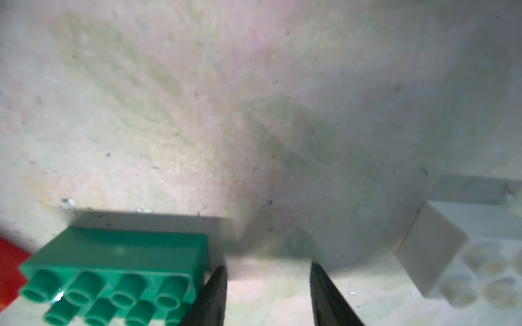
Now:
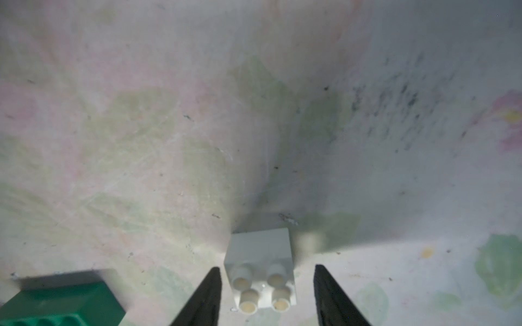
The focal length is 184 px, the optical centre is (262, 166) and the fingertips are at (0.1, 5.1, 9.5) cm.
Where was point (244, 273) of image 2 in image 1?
[495, 256]
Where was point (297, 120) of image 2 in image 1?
out of view
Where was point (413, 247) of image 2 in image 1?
out of view
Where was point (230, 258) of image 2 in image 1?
[464, 231]
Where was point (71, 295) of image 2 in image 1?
[165, 246]
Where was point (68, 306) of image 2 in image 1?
[171, 262]
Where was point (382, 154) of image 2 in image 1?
out of view
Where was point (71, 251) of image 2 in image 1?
[181, 182]
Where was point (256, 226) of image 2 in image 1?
[463, 197]
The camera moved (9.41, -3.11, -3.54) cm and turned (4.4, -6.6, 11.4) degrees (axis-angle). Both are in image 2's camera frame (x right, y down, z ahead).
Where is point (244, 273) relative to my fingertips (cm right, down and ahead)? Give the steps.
Same point in image 1: (495, 256)
Lens distortion: small
Corrected for the turn = (495, 256) rotated by (-4.4, 6.6, -11.4) degrees = (590, 231)
Parallax in x = 590 - 244 = 346 px
Pixels from centre = 590 - 262 = 328 px
Depth = (focal length * move right - pixels from centre * move ahead) / parallax = (184 * 9.41 - 328 * (-3.54)) / 346 = (1731.44 - (-1161.12)) / 346 = 2892.56 / 346 = 8.4 cm
Right of the camera ≈ -0.8 cm
Down from the camera ≈ 4.6 cm
Offset = (right, down, depth) - fingertips = (-0.8, 4.6, 8.4) - (0.1, 5.1, 9.5) = (-0.9, -0.5, -1.1) cm
Would closing now pinch that exact spot? yes
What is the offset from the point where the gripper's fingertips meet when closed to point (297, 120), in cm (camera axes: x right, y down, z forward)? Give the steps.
Same point in image 1: out of view, so can't triangulate
Depth ≈ 7.9 cm
Right of the camera ≈ 1.5 cm
Down from the camera ≈ -1.8 cm
Offset = (right, down, depth) - fingertips = (1.5, -1.8, 7.9) - (0.1, 5.1, 9.5) = (1.4, -6.9, -1.6) cm
Would closing now pinch that exact spot? no
